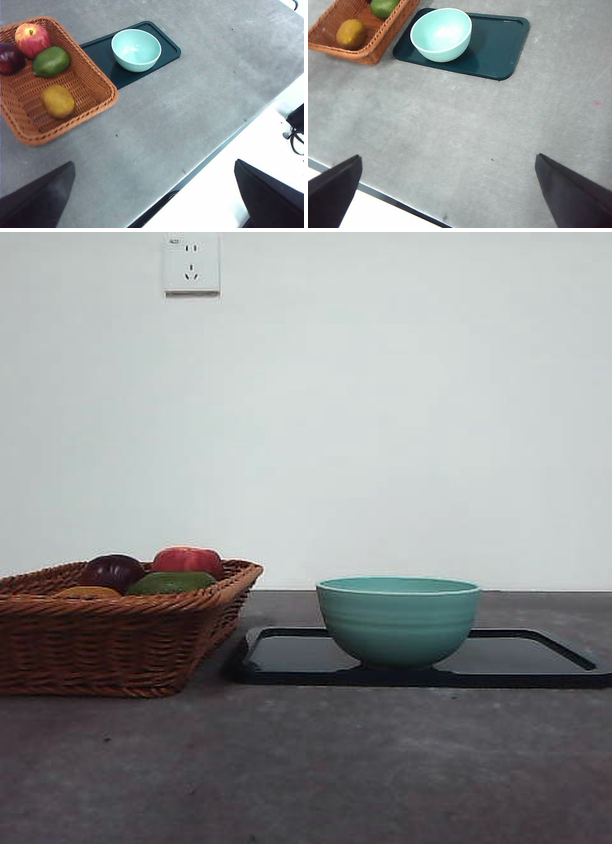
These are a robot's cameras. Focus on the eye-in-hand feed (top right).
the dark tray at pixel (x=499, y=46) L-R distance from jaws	10 centimetres to the right
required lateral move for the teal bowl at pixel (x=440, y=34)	left
